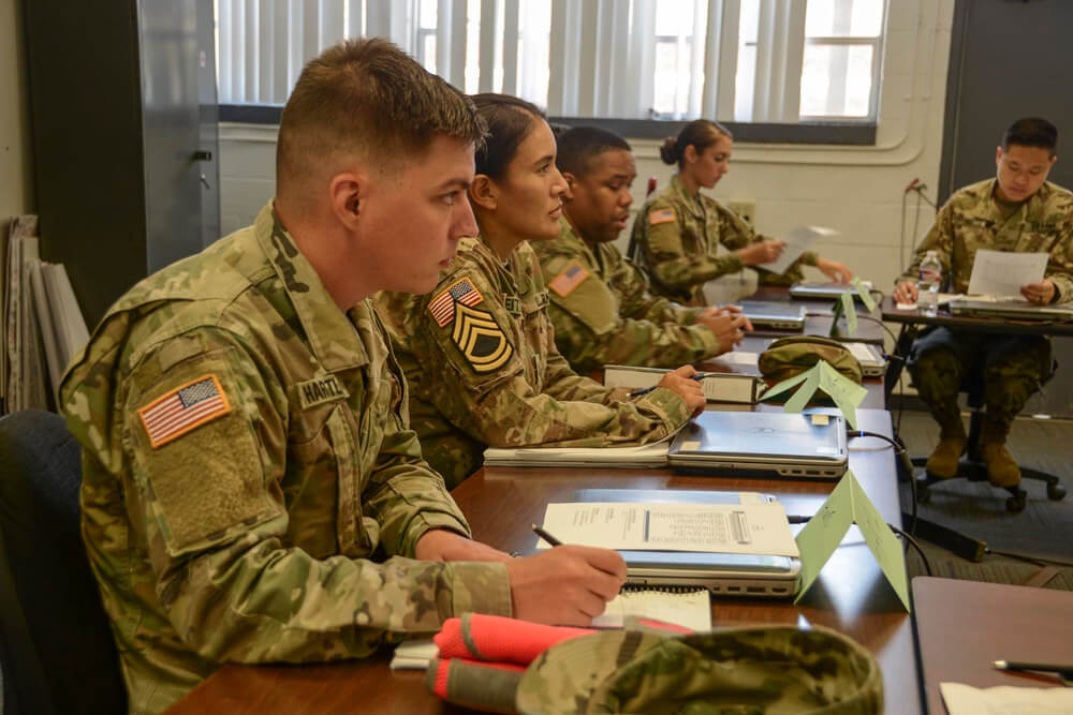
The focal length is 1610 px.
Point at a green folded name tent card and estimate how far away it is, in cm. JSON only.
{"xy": [836, 529], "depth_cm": 177.5}
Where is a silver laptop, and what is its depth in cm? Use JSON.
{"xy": [700, 562], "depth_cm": 178.4}
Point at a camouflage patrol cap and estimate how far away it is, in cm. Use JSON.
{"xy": [807, 357], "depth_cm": 290.7}
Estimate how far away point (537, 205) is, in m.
2.64
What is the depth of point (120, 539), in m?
1.71
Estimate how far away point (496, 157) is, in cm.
264.5
